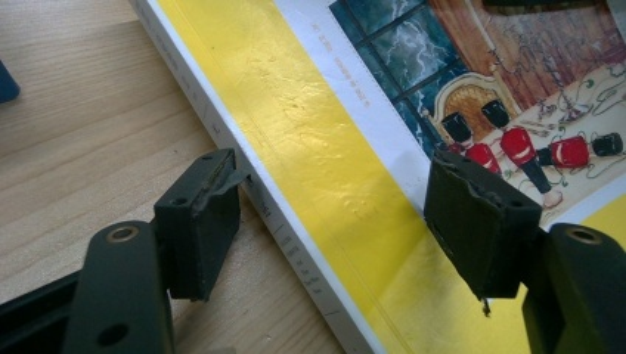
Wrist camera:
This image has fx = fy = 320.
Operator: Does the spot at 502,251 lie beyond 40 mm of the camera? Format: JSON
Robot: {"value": true}
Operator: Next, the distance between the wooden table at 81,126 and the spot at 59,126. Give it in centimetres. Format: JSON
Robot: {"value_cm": 0.7}
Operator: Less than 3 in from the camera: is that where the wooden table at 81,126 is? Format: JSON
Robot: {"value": false}
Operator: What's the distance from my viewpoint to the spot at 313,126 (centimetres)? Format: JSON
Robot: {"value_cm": 10.3}
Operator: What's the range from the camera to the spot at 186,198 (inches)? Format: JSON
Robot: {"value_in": 2.7}
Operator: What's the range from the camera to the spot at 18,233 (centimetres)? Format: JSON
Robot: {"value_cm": 9.2}
